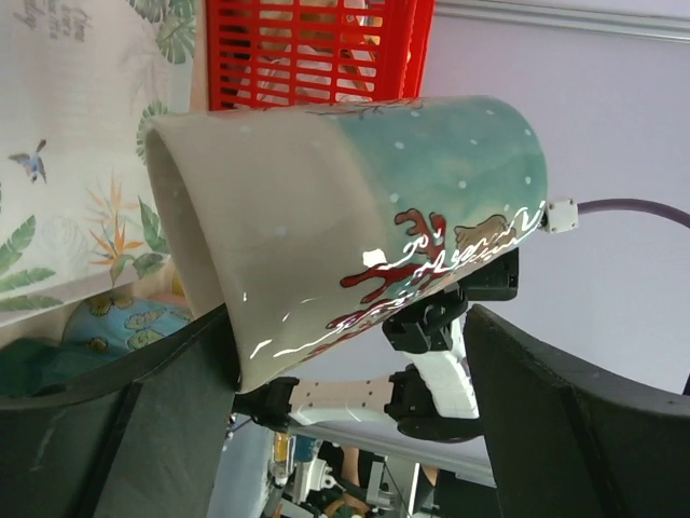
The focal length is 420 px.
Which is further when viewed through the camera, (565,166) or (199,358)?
(565,166)

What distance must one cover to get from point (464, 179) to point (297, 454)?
3.990 feet

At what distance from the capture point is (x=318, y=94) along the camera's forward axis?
1.579 feet

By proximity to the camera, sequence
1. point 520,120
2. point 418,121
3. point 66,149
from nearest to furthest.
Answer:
point 418,121
point 520,120
point 66,149

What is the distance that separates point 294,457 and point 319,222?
1.24 meters

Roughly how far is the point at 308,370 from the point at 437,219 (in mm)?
985

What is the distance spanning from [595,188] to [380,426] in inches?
29.23

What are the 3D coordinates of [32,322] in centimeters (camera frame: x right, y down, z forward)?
(-25.2, 5.0, 33.0)

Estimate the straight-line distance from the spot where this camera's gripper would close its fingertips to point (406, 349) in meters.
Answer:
0.26

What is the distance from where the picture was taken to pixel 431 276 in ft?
0.50

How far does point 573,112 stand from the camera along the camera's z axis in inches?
33.49

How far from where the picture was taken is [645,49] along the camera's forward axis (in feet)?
2.65

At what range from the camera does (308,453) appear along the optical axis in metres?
1.19

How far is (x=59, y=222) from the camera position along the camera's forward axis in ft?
1.09

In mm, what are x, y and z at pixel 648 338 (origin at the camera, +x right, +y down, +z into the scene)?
(648, 171, 905)

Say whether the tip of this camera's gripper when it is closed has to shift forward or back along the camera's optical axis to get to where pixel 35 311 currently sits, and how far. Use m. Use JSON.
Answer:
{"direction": "forward", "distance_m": 0.159}

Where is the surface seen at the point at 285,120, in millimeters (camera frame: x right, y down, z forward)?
(-20, -43, 129)

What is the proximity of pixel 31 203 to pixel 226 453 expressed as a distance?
65.6 centimetres

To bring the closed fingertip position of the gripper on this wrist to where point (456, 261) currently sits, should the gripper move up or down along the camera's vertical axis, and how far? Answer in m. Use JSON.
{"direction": "up", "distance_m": 0.018}

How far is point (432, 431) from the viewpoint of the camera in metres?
0.55

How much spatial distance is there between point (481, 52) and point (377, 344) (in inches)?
26.87

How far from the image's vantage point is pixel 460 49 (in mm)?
858

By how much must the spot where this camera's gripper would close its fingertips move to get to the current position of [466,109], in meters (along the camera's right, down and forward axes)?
(0.045, -0.079, 0.018)

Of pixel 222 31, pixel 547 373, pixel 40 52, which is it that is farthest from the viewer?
pixel 222 31

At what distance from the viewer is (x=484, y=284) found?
32.3cm

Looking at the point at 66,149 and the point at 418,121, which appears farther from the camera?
the point at 66,149

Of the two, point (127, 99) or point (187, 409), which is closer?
point (187, 409)
